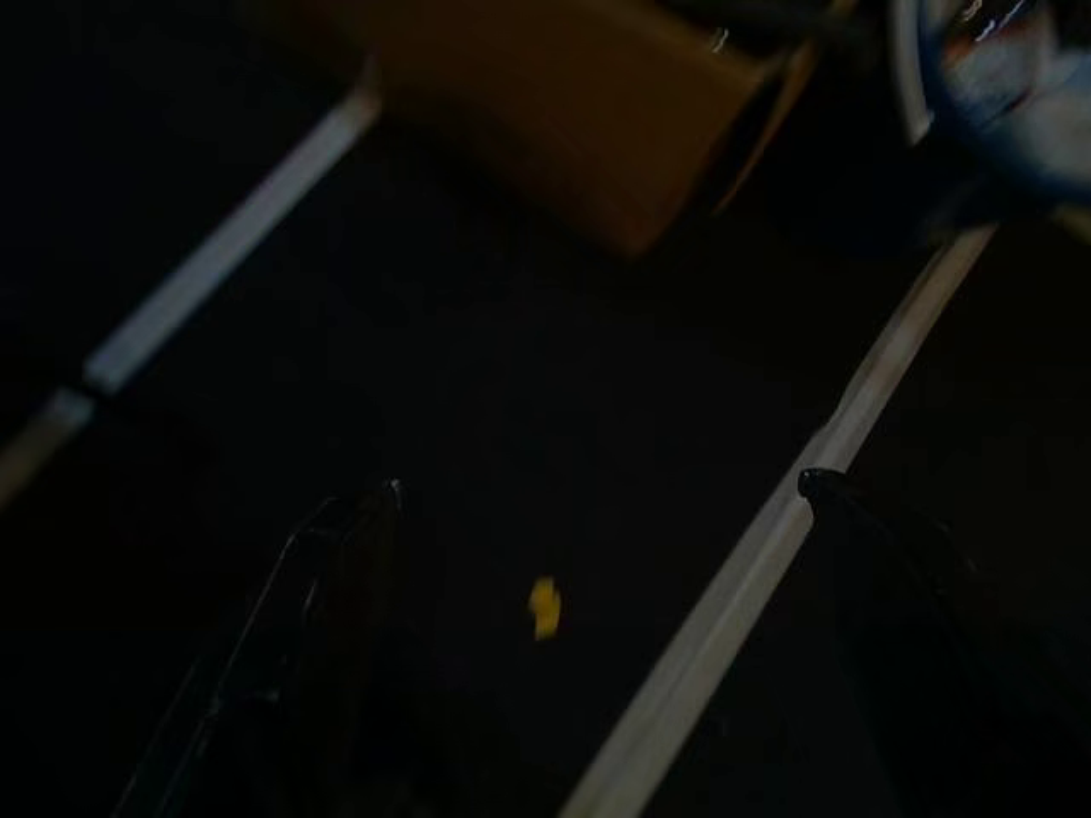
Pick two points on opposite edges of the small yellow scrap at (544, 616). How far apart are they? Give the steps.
True size ~ 4.8 cm
Edges: (544, 576), (544, 639)
Apparent size = 639 - 576 = 63 px
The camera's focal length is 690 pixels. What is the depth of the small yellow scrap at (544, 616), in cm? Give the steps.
Distance = focal length * true size / apparent size = 690 * 4.8 / 63 = 52.6 cm
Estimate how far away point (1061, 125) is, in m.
0.441
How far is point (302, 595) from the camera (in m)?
0.073
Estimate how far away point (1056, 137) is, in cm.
44.0
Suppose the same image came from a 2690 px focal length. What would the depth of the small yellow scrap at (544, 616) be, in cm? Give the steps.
Distance = focal length * true size / apparent size = 2690 * 4.8 / 63 = 205.0 cm
